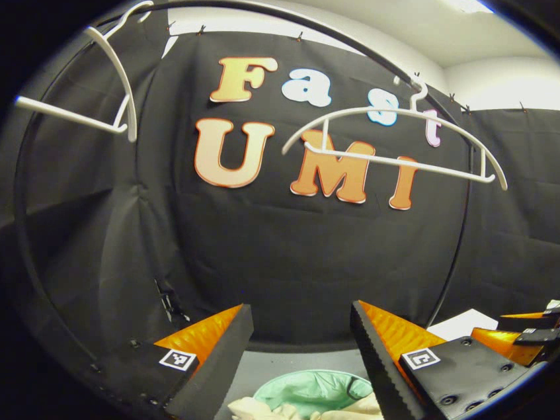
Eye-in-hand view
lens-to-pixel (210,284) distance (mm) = 909
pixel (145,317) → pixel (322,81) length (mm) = 1400
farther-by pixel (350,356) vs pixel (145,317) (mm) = 244
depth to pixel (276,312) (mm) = 929
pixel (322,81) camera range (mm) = 753
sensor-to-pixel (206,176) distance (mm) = 812
